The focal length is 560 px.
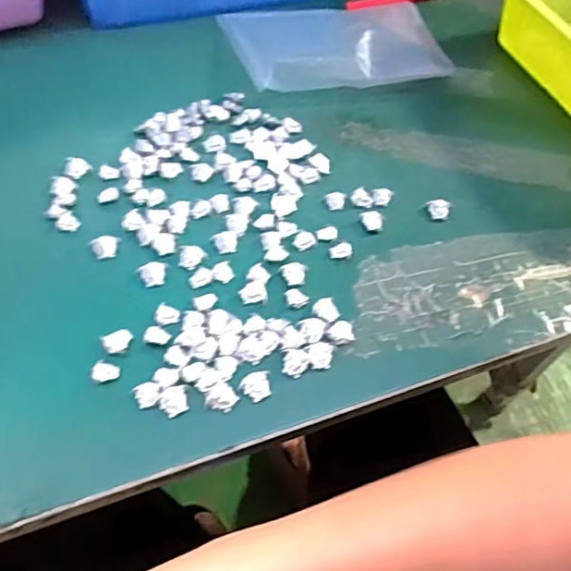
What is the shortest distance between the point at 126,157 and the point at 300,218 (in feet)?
0.484

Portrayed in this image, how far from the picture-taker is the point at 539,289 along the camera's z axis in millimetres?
407

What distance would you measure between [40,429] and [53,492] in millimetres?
39

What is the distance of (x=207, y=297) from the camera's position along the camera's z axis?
370mm

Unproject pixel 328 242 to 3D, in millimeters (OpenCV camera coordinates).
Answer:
(31, -31, 411)

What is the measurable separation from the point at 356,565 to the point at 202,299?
19.0 centimetres

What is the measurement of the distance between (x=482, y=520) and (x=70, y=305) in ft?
0.890

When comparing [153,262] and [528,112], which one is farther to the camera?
[528,112]

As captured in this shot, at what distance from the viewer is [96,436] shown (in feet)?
1.041

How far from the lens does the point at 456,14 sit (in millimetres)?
611

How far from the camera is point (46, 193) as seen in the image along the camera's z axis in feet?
1.367

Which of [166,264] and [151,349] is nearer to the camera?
[151,349]

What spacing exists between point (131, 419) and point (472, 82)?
43.1cm

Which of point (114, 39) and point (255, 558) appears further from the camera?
point (114, 39)

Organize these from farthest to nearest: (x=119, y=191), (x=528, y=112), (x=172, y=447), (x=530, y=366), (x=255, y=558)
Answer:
(x=530, y=366) > (x=528, y=112) > (x=119, y=191) > (x=172, y=447) > (x=255, y=558)

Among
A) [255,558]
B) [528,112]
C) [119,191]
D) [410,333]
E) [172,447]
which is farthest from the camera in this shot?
[528,112]

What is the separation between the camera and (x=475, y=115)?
0.512 metres

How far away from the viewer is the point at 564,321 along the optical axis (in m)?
0.394

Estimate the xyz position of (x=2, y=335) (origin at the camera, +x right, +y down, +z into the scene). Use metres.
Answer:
(-0.181, 0.032, 0.352)

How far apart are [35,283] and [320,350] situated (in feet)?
0.643

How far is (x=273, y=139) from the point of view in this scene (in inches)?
18.29

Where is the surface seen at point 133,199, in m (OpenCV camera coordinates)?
(-0.114, -0.065, 0.417)

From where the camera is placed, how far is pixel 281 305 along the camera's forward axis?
1.232ft
